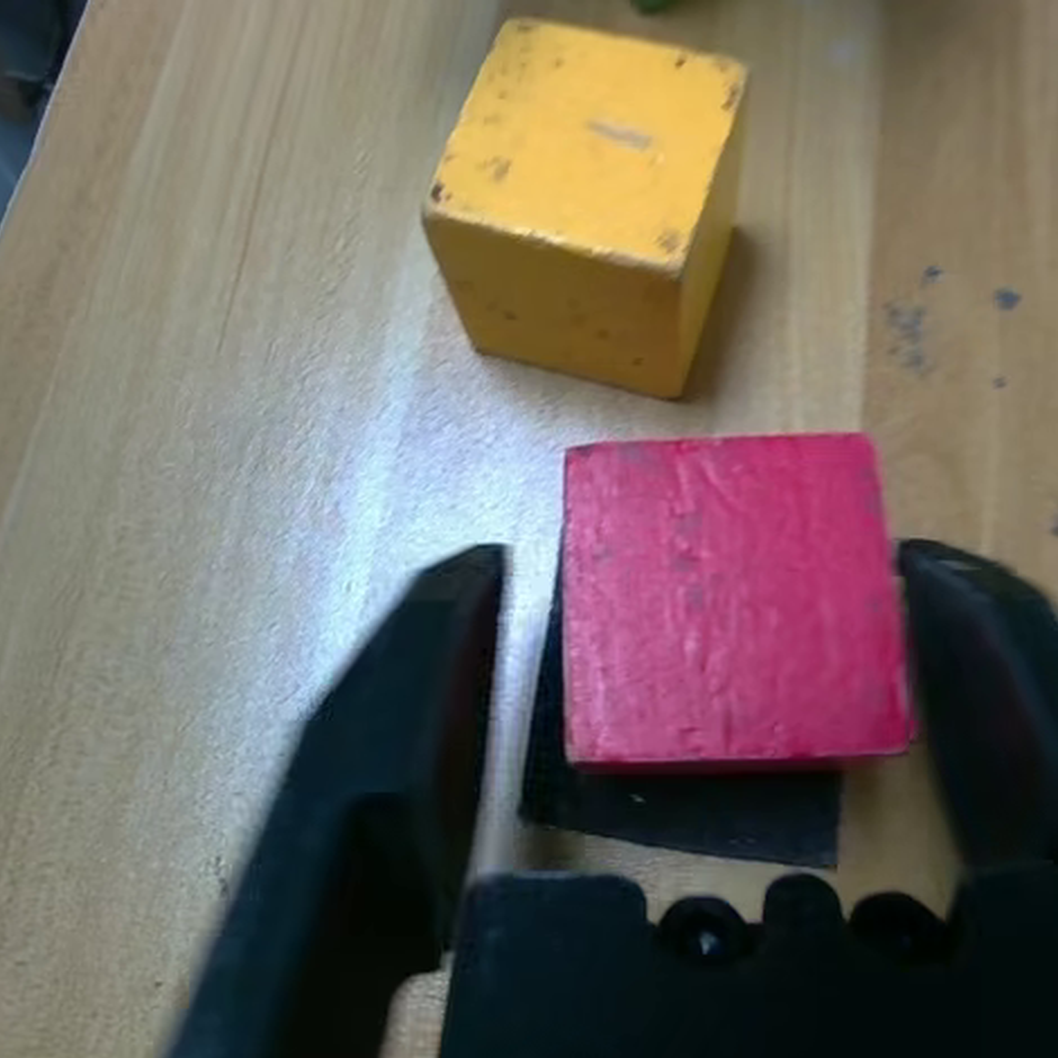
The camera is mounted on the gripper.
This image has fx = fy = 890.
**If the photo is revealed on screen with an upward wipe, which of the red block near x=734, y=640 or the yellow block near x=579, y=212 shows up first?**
The red block

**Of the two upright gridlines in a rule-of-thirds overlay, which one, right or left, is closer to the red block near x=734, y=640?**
Right

